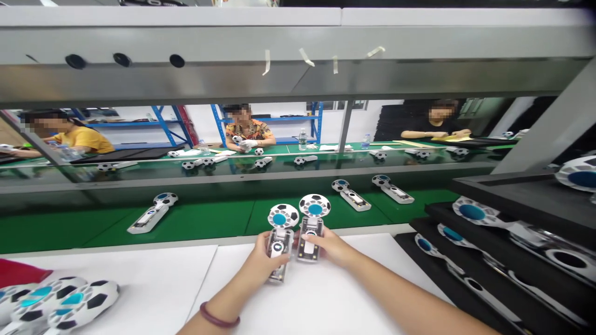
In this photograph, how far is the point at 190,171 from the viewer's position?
87.7 centimetres

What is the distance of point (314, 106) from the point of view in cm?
328.5

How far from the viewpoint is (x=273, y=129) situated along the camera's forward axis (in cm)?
352.9

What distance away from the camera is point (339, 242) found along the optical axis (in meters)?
0.296

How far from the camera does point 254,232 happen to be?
399mm

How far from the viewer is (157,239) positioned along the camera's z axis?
0.404 m

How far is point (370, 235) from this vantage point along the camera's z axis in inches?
14.42
